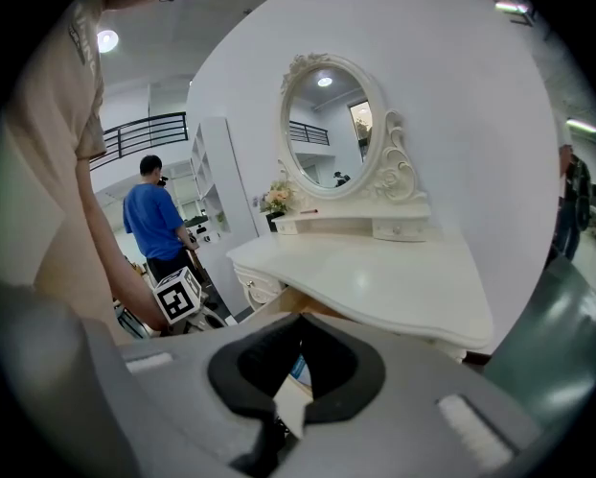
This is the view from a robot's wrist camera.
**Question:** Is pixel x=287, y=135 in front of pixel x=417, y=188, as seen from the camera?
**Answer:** No

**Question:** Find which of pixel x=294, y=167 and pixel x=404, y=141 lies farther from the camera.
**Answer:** Pixel x=294, y=167

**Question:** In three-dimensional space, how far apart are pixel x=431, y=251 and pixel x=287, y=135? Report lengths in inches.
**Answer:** 33.4 inches

